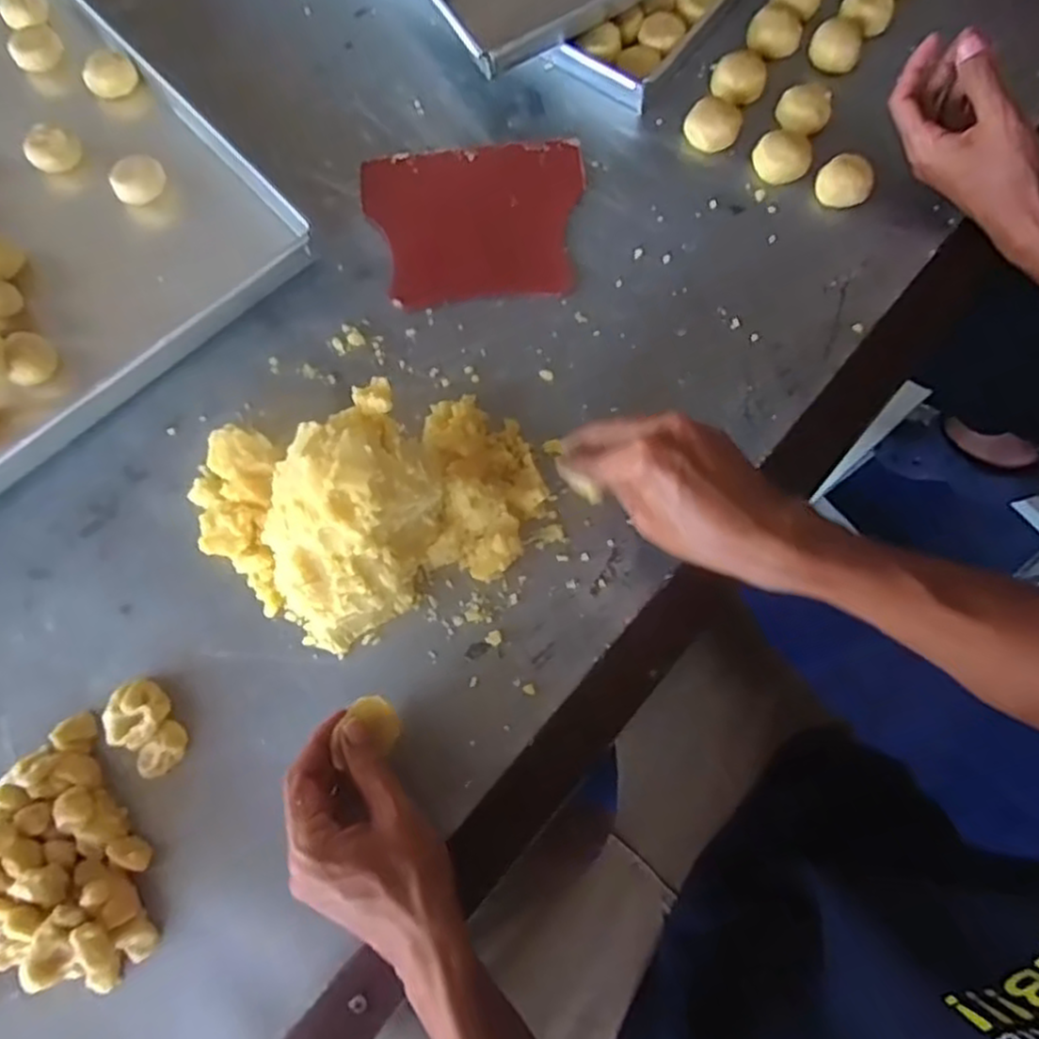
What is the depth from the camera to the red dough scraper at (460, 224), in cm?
57.7
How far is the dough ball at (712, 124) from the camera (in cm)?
59.0
